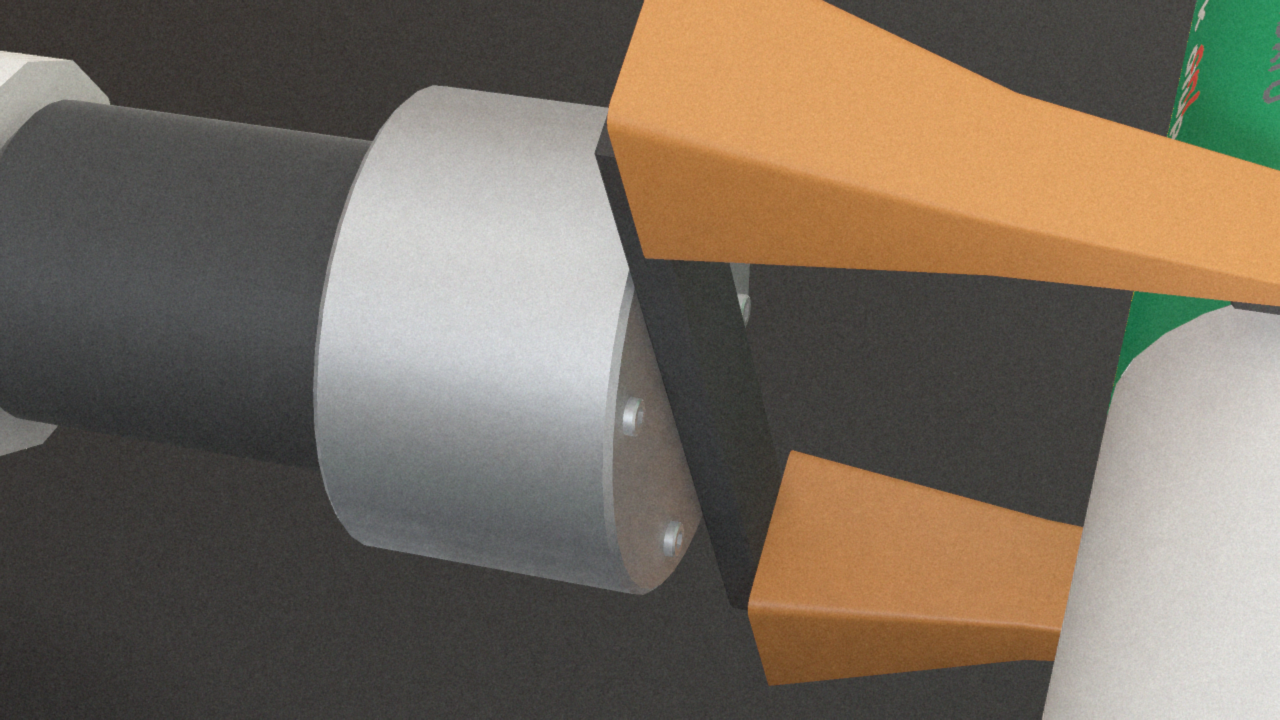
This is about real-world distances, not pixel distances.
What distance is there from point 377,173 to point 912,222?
0.081 metres

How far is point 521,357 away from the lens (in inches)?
13.30

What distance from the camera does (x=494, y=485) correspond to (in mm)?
345

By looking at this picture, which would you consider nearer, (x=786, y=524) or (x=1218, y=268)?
(x=1218, y=268)

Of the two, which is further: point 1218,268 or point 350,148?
point 350,148

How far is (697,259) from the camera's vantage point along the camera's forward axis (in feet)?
1.034

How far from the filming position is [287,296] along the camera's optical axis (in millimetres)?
356

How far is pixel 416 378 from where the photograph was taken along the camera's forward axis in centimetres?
34.2

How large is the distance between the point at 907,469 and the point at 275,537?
4.62 inches

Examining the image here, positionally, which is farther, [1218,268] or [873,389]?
[873,389]

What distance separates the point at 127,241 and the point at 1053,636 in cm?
14.2

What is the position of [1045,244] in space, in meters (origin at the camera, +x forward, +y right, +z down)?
(0.301, 0.045, -0.013)

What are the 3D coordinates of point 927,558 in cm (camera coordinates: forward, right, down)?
(39.6, 4.2, 2.9)

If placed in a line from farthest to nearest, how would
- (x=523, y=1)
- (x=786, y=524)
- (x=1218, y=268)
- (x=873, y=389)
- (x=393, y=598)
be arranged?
(x=523, y=1), (x=873, y=389), (x=393, y=598), (x=786, y=524), (x=1218, y=268)

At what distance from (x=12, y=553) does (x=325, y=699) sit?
0.070 metres

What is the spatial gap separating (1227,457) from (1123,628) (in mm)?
23

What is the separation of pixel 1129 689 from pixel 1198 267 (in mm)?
47

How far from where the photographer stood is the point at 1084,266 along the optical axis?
0.994 ft

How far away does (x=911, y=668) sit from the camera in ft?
1.333

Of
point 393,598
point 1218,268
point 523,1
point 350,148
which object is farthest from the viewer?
point 523,1

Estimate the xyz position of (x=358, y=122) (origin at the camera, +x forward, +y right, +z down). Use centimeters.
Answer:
(60.5, -6.3, -5.3)

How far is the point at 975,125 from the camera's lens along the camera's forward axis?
304 millimetres

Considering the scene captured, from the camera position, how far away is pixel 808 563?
0.399m
